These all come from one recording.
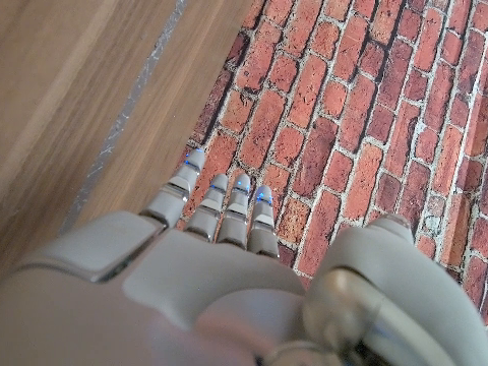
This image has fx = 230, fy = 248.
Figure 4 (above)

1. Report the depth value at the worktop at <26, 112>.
About 14.0 cm.
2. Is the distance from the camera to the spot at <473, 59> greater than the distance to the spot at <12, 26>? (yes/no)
Yes.
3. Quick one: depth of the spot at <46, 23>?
About 13.2 cm.
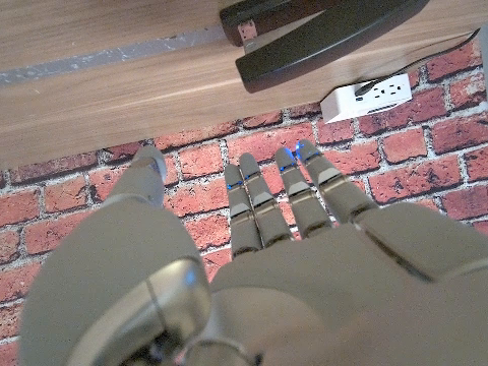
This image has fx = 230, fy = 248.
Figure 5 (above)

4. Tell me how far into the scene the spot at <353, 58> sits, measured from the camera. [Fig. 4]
About 58.6 cm.
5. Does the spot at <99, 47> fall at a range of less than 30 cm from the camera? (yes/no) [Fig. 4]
Yes.
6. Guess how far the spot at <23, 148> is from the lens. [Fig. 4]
About 14.7 cm.
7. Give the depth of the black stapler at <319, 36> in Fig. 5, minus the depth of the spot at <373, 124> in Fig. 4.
-39.3 cm.
